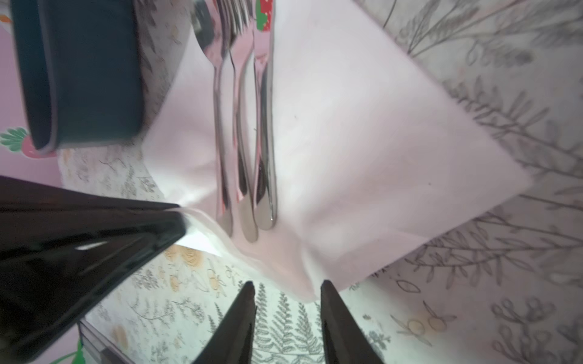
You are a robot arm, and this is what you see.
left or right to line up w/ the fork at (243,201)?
I'm going with left.
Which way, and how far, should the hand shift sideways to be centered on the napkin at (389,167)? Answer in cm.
Roughly 4.6 centimeters to the right for the napkin at (389,167).
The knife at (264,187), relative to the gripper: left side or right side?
Confirmed: left.
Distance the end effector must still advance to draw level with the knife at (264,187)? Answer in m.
0.051 meters more.
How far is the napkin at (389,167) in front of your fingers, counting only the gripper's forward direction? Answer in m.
Around 0.021 meters to go.
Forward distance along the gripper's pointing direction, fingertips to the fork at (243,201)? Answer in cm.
5.7 centimeters.
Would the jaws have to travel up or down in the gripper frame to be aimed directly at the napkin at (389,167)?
For pointing at the napkin at (389,167), the required vertical shift in the tool frame is up.
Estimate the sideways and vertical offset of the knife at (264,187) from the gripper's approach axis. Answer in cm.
The sideways and vertical offset from the gripper's axis to the knife at (264,187) is 1.4 centimeters to the left and 2.4 centimeters up.
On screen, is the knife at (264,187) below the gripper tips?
No.
